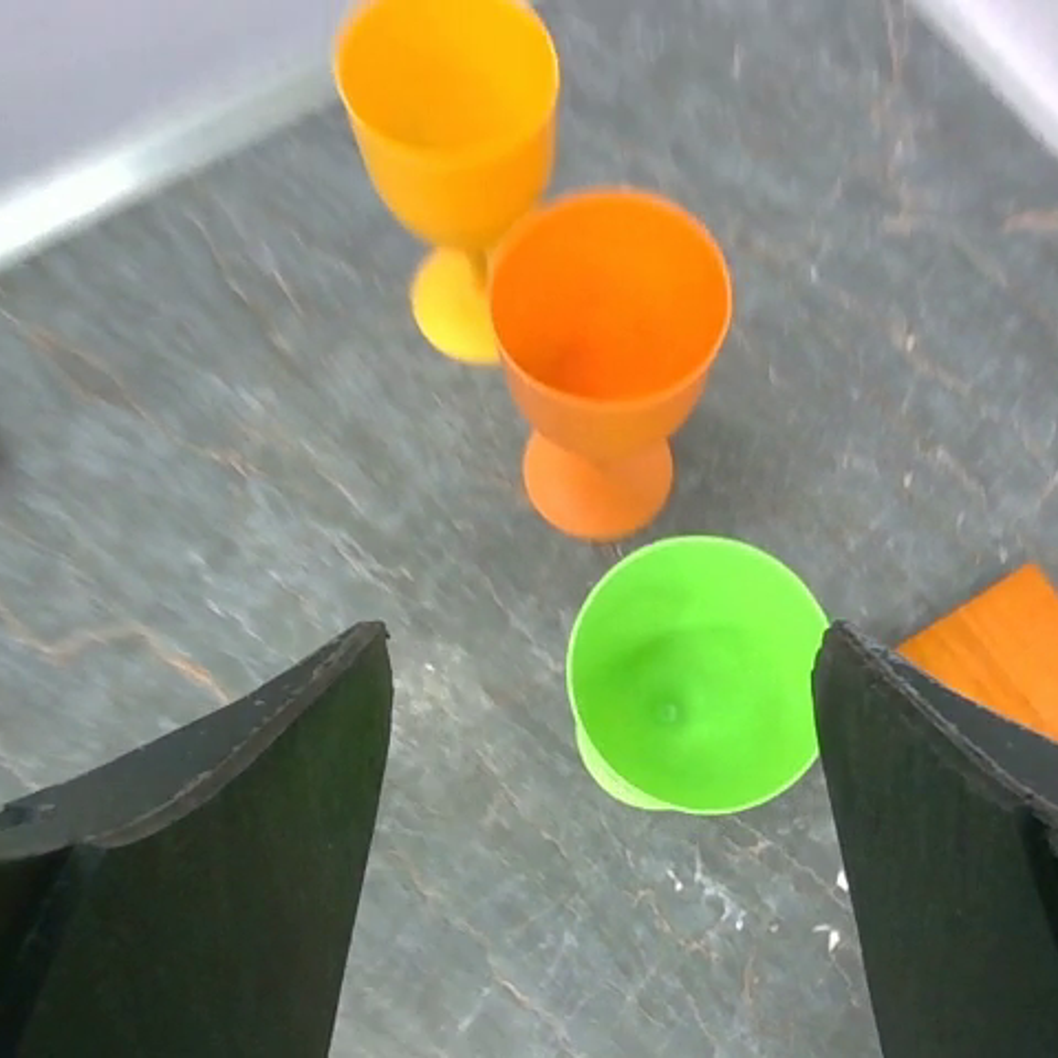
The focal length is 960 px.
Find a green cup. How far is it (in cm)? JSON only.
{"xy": [697, 629], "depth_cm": 32.9}
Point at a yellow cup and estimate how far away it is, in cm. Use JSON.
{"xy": [444, 65], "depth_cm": 38.8}
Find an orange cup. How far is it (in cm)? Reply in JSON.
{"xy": [607, 285], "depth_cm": 36.8}
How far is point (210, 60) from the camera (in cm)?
54.4
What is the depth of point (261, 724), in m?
0.100
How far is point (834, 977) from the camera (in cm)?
41.8
